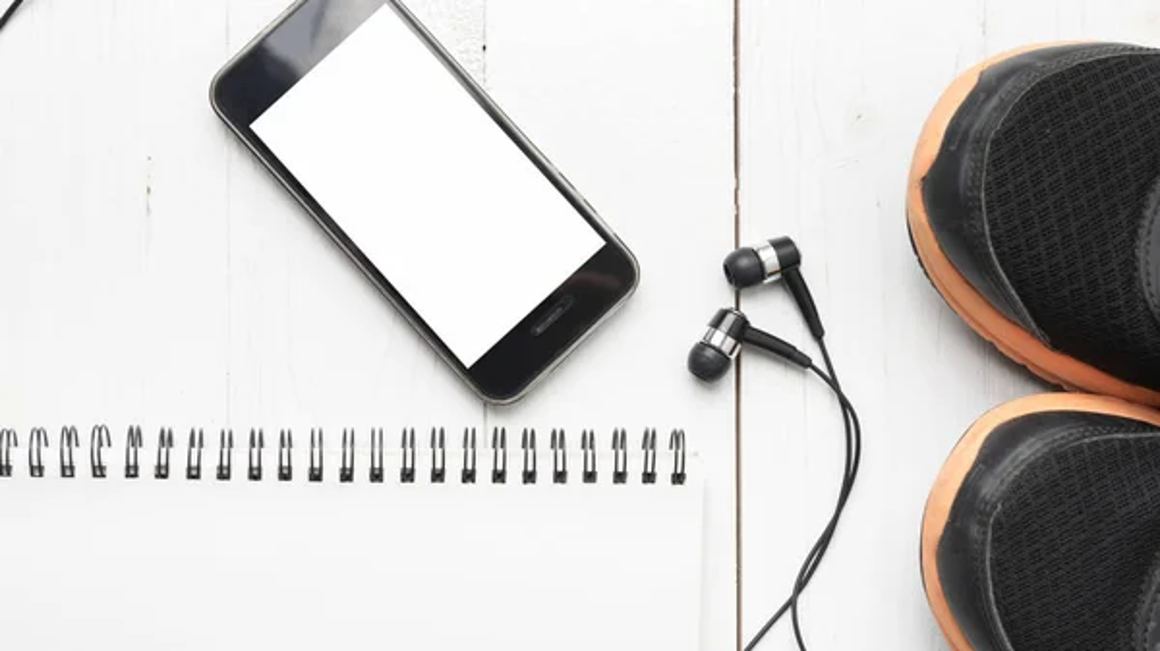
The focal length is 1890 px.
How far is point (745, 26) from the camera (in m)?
0.597
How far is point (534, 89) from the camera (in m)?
0.597
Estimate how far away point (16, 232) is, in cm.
59.6
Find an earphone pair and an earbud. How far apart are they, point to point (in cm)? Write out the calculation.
Earphone pair: at (739, 325), depth ≈ 58.3 cm
Earbud: at (729, 346), depth ≈ 58.3 cm
Gap across the image ≈ 0.7 cm
Depth gap = 58.3 - 58.3 = 0.0 cm
Distance = √(gap across the image² + depth gap²) = √(0.7² + 0.0²) = 0.7 cm
